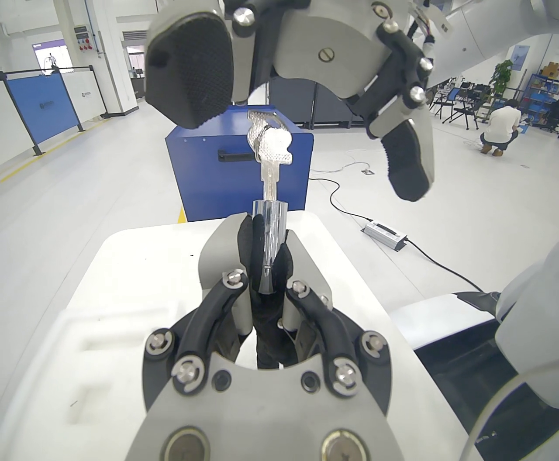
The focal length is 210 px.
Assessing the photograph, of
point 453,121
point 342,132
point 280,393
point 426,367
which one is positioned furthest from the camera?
point 453,121

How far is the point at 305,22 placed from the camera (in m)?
0.094

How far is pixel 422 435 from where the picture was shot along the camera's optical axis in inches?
9.42

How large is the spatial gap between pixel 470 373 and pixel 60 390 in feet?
3.072

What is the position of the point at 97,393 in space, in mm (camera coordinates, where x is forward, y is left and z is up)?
(253, 224, -210)

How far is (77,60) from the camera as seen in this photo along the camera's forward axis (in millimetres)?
3931

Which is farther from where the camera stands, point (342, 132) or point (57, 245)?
point (342, 132)

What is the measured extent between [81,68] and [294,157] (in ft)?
20.092

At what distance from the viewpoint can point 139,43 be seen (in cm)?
504.2

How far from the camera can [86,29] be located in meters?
3.682

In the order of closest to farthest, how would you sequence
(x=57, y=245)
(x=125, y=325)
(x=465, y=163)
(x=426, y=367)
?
(x=125, y=325) → (x=426, y=367) → (x=57, y=245) → (x=465, y=163)

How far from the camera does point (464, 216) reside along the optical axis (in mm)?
1739

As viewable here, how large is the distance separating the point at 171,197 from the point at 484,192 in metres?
3.232

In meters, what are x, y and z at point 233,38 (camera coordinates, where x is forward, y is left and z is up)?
(0.091, 0.016, 0.090)

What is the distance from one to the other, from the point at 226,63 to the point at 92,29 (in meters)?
6.512

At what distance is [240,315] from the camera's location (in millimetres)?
89

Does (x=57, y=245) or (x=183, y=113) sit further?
(x=57, y=245)

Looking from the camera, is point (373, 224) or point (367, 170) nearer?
point (373, 224)

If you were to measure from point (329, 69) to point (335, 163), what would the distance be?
278.9cm

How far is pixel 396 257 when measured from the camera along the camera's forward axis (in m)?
1.354

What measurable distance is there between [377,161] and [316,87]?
187.0 cm

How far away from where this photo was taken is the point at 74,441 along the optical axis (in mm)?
208

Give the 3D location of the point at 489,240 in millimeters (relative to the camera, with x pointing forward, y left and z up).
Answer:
(1487, -1704, -51)
